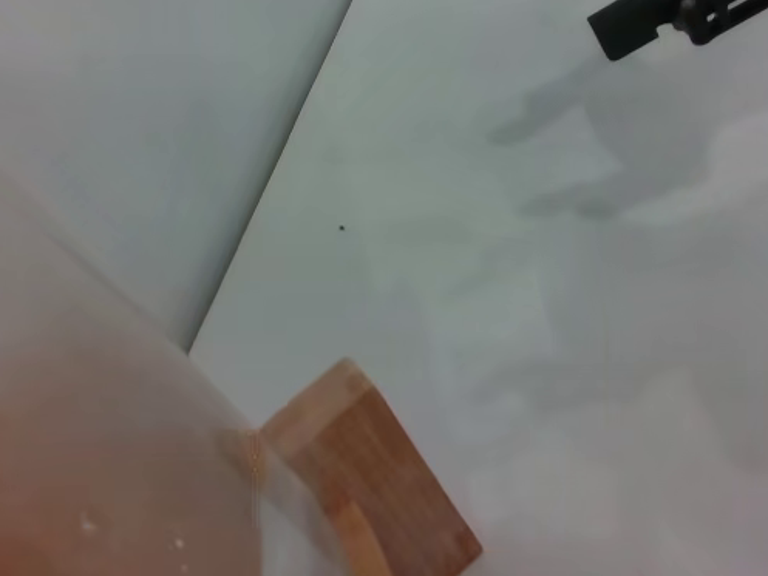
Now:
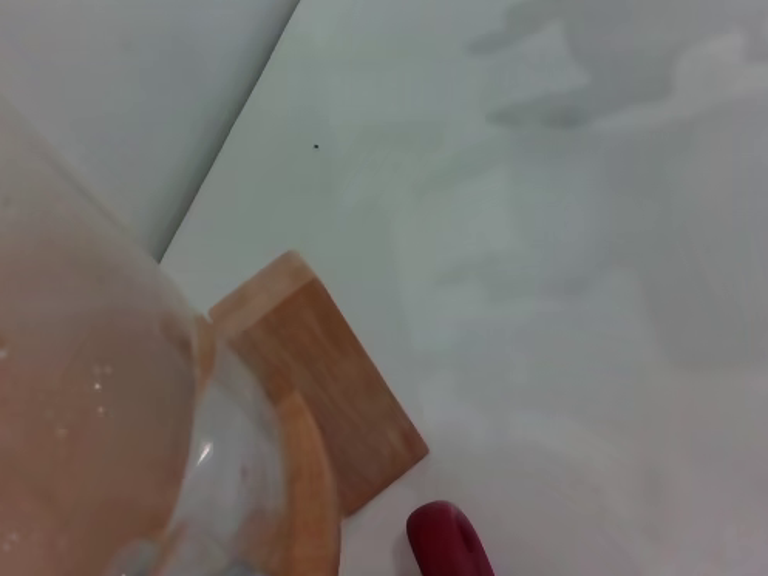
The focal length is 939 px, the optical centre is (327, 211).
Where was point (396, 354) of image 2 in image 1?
[440, 449]
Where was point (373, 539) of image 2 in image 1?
out of view
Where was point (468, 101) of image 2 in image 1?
[495, 183]
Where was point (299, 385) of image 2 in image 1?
[355, 497]
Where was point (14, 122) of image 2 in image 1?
[44, 223]
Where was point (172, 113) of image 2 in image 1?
[196, 203]
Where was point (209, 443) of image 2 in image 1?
[278, 574]
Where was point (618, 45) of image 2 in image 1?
[643, 124]
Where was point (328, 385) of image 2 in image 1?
[384, 494]
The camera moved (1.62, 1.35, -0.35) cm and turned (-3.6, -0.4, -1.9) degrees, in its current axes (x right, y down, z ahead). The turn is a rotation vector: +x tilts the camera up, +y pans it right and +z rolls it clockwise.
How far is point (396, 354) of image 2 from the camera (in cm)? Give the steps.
Match in image 1: (440, 449)
Lens distortion: small
Corrected for the turn = (440, 449) rotated by (3.6, 0.4, 1.9) degrees = (438, 391)
Disparity in x = 438 - 396 = 42 px
Pixels from centre = 438 - 327 = 111 px
Depth = (focal length * move right - pixels from centre * move ahead) / disparity = (939 * 1.62 - 111 * (-0.35)) / 42 = (1521.18 - (-38.85)) / 42 = 1560.03 / 42 = 37.1 cm
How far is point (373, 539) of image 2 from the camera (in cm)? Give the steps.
Match in image 1: out of view, so can't triangulate
Estimated depth ≈ 33.7 cm
